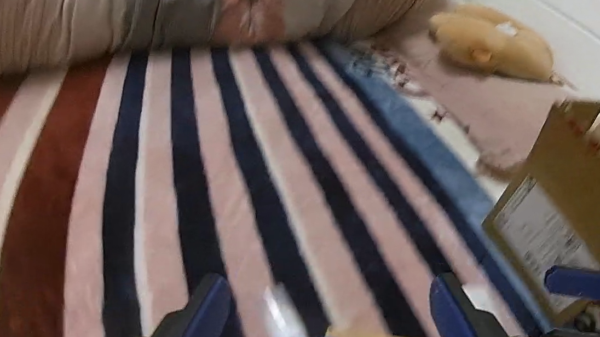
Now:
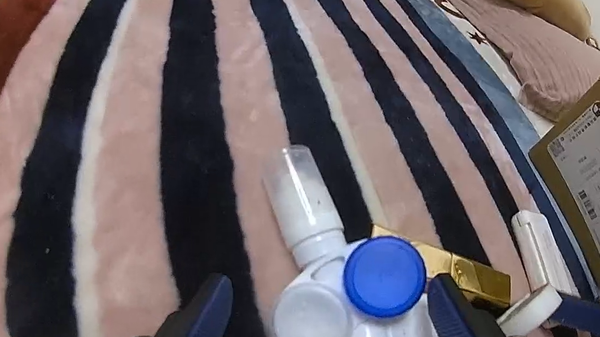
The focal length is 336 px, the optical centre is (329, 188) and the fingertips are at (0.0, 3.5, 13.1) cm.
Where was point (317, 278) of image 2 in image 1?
out of view
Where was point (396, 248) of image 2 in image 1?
out of view
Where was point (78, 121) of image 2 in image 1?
[130, 281]
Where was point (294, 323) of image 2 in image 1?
out of view
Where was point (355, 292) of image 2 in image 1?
out of view
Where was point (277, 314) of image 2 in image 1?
out of view
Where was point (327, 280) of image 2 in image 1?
out of view
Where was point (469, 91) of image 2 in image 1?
[424, 182]
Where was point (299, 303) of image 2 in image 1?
out of view
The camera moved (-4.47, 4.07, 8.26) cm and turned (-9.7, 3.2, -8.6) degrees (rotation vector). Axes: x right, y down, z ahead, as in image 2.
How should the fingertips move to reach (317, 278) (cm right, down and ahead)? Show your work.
In image 1: out of view, so can't triangulate
Depth: about 12.0 cm
Right of the camera = (x - centre x) * depth / focal length = (317 - 329) * 12.0 / 336 = -0.4 cm
Down from the camera = (y - centre y) * depth / focal length = (278 - 188) * 12.0 / 336 = 3.2 cm
Offset = (right, down, depth) - fingertips = (-0.4, 3.2, 12.0) - (0.0, 3.5, 13.1) = (-0.4, -0.3, -1.1) cm
If I closed now, would that point be between the fingertips? yes
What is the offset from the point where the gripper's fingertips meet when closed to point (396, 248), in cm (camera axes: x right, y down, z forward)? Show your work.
In image 1: out of view, so can't triangulate
Depth: about 11.7 cm
Right of the camera = (x - centre x) * depth / focal length = (396 - 329) * 11.7 / 336 = 2.3 cm
Down from the camera = (y - centre y) * depth / focal length = (248 - 188) * 11.7 / 336 = 2.1 cm
Offset = (right, down, depth) - fingertips = (2.3, 2.1, 11.7) - (0.0, 3.5, 13.1) = (2.3, -1.4, -1.4) cm
If I closed now, would that point be between the fingertips? maybe
